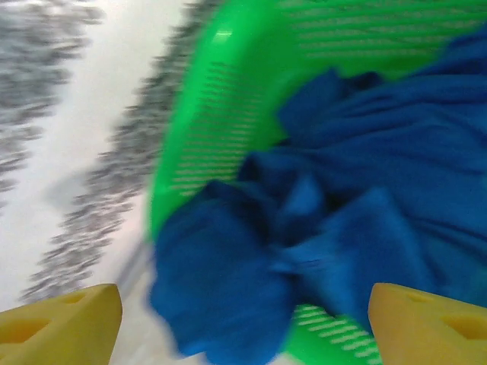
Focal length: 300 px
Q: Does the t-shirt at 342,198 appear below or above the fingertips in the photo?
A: above
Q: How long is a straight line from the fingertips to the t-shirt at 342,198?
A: 11 centimeters
